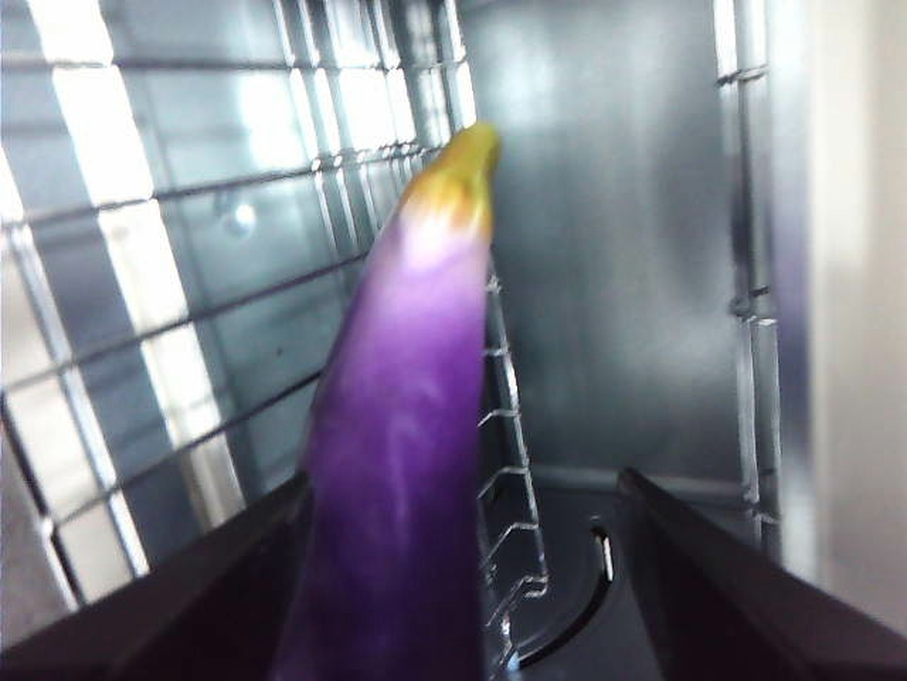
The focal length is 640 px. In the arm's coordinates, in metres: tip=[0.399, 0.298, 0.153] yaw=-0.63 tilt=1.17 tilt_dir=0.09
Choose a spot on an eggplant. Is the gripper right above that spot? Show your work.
Eggplant: at (397, 397)
Where the gripper would land: (453, 492)
Gap right in the picture ≈ -0.009 m
Gap up in the picture ≈ 0.017 m
Picture right, in the arm's axes = (cos(yaw), sin(yaw)) = (cos(-0.63), sin(-0.63)) = (0.808, -0.589)
Picture up, in the arm's axes = (-sin(yaw), cos(yaw)) = (0.589, 0.808)
Move = gap right × picture right + gap up × picture up = -0.009 × (0.808, -0.589) + 0.017 × (0.589, 0.808) = (0.003, 0.019) m
Target = tip + move = (0.399, 0.298) + (0.003, 0.019) = (0.402, 0.317) m
Distance to move = √(0.003² + 0.019²) = 0.019 m
Lined up (within 0.02 m)? 0.019 < 0.02, so yes
